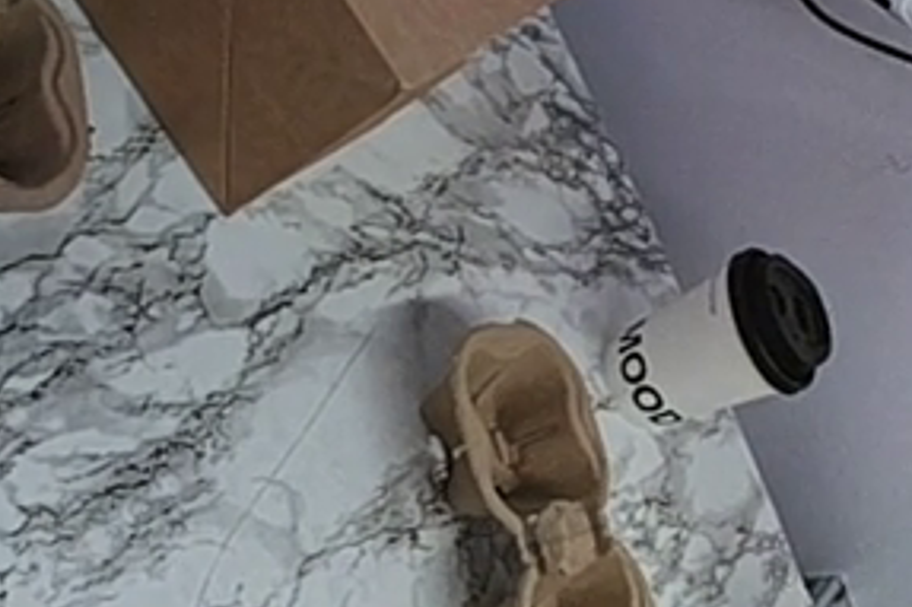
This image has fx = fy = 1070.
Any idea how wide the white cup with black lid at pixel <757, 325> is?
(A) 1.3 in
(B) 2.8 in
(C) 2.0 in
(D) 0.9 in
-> B
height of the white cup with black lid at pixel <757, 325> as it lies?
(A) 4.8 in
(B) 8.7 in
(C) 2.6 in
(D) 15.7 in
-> A
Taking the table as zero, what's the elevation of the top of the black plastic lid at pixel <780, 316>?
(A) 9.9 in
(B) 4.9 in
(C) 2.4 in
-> B
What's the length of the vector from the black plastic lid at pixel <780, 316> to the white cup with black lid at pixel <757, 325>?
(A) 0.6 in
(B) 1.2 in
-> A
